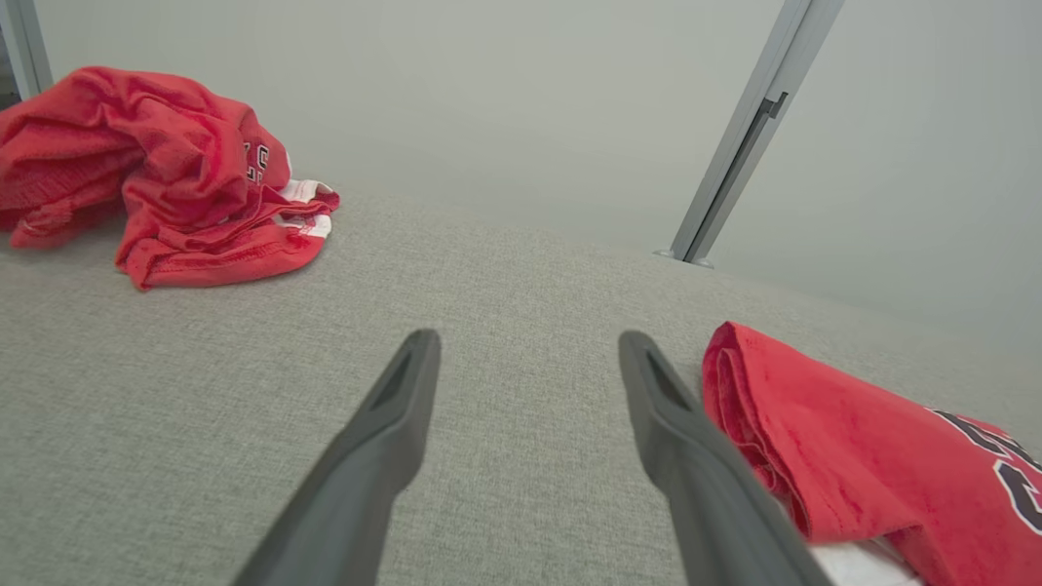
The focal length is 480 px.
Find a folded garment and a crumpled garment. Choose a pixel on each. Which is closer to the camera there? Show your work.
Folded garment: pixel (899, 473), depth: about 23.3 cm
Crumpled garment: pixel (148, 171), depth: about 25.7 cm
Comparison: 23.3 < 25.7
Closer to the camera: folded garment
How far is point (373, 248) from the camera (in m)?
0.34
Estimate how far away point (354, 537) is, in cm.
6.4
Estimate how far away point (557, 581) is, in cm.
18.6
